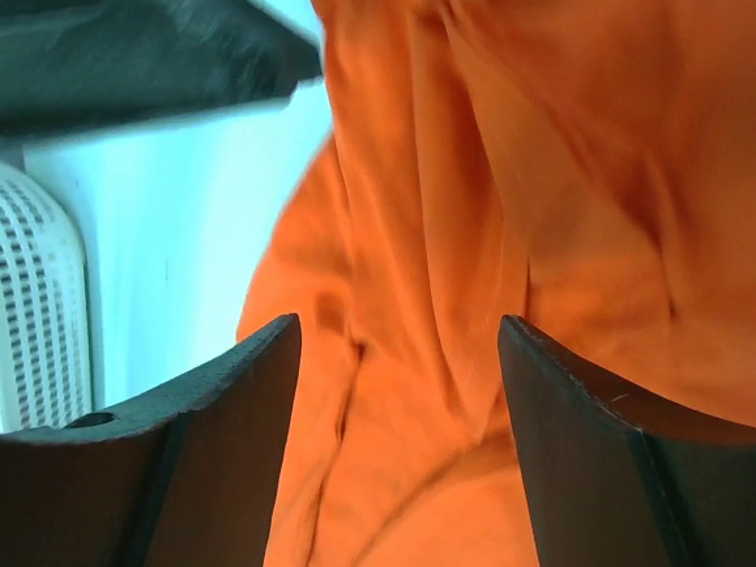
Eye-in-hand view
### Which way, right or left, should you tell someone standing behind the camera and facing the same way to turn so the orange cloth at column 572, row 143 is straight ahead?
right

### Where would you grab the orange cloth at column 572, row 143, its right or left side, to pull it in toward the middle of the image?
left

